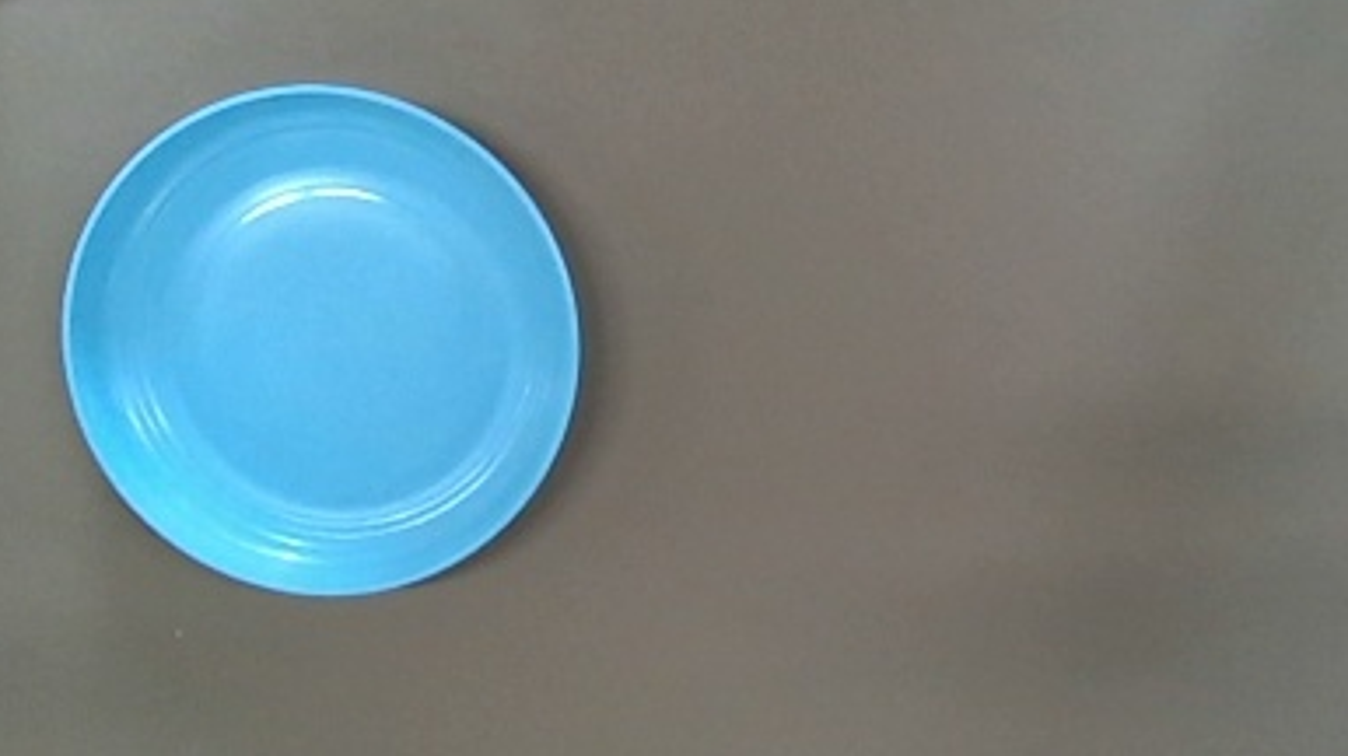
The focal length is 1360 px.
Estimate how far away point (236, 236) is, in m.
0.531
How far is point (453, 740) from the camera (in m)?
0.560
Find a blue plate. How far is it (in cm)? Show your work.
Position in the image: (320, 299)
Opposite edges: (64, 339), (579, 339)
Apparent span = 579 - 64 = 515 px
Physical span ≈ 19.9 cm
Depth = focal length * physical span / apparent span = 1360 * 19.9 / 515 = 52.6 cm
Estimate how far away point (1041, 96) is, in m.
0.530
